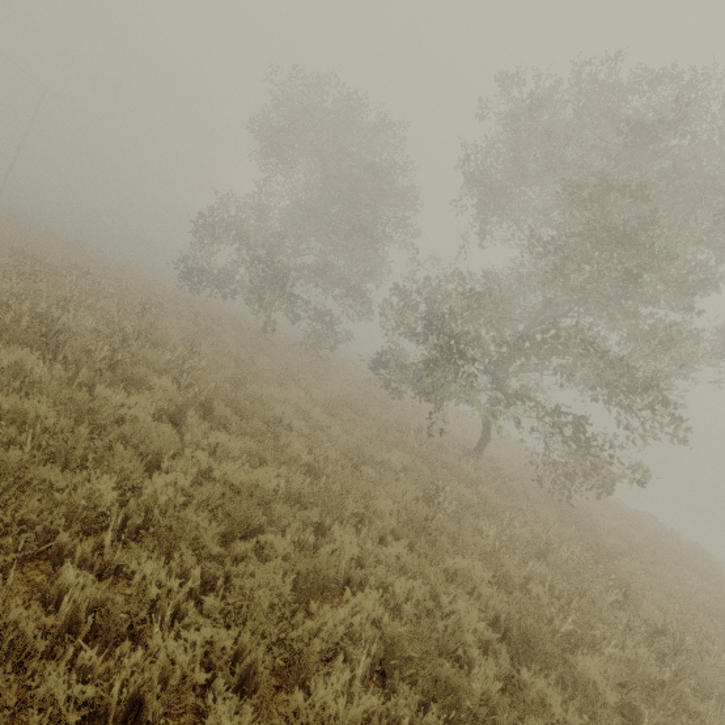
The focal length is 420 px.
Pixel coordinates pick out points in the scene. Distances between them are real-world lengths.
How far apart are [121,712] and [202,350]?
11.7 meters

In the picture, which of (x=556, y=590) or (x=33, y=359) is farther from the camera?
(x=556, y=590)

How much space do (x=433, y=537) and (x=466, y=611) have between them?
1.68m

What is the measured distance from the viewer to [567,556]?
8.86m

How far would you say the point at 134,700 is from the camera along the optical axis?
9.18 feet

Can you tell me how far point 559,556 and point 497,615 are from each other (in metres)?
3.05

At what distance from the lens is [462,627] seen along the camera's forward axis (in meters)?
4.85

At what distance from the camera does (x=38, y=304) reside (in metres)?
8.68

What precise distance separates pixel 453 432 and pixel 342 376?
6.87m

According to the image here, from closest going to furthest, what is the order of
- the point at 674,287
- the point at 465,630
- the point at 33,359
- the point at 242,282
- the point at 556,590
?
the point at 465,630, the point at 33,359, the point at 556,590, the point at 674,287, the point at 242,282

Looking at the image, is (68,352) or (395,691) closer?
(395,691)

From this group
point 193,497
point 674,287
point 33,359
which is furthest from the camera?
point 674,287

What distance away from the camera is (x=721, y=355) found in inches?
518

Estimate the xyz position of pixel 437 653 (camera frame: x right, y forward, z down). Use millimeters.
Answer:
(789, 4555, 3060)

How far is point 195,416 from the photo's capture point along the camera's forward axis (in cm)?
748

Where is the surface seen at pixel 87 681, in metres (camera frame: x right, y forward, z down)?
(-1.81, 2.81, 2.08)

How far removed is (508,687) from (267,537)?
3090mm

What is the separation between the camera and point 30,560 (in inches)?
144

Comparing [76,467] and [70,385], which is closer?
[76,467]

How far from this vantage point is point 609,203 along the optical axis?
10026 millimetres

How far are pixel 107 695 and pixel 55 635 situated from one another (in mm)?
729

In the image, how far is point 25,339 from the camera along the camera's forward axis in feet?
22.7

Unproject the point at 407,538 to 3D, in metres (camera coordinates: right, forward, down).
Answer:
(0.66, 6.32, 2.60)
